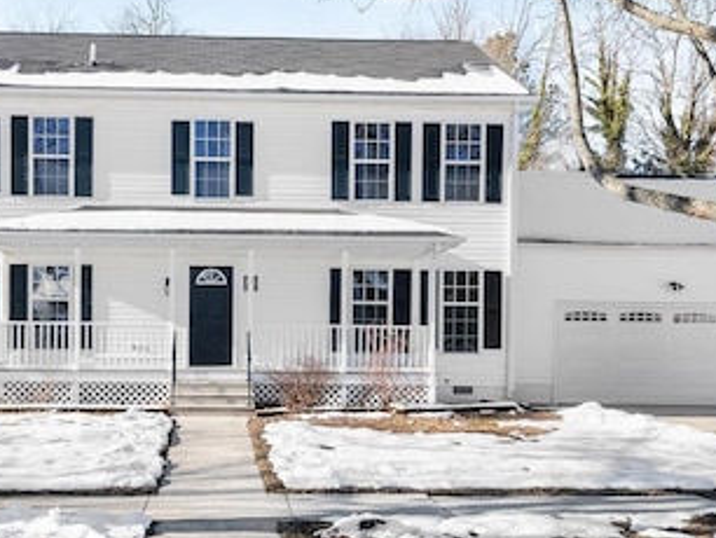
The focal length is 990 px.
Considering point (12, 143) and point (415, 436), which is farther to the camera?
point (12, 143)

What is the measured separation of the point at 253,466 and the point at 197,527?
318 centimetres

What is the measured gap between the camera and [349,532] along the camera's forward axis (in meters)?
8.23

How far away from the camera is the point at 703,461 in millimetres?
12556

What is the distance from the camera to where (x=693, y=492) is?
34.7 feet

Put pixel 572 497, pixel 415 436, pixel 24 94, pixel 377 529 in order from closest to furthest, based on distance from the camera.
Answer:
pixel 377 529
pixel 572 497
pixel 415 436
pixel 24 94

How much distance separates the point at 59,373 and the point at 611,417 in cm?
954

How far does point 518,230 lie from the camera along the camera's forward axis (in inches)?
814

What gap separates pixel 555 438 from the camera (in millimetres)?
14527

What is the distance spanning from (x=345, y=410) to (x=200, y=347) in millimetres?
3254

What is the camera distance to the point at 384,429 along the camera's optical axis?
49.8 feet

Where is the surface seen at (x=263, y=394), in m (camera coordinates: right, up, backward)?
(-1.74, -2.27, -17.99)

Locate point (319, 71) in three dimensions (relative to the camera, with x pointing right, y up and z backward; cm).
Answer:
(-81, 406, -2025)

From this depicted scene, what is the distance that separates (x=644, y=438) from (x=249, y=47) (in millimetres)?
11927

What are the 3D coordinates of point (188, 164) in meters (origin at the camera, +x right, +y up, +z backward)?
(-3.30, 2.02, -18.95)

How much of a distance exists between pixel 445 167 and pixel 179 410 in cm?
716

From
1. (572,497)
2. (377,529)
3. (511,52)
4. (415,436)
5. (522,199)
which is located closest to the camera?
(377,529)

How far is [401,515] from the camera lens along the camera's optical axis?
29.2 feet

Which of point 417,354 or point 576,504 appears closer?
point 576,504

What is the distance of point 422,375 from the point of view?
1839 centimetres

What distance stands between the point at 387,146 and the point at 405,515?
11648 mm

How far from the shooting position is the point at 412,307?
1908cm

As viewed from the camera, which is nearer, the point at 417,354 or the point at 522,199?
the point at 417,354
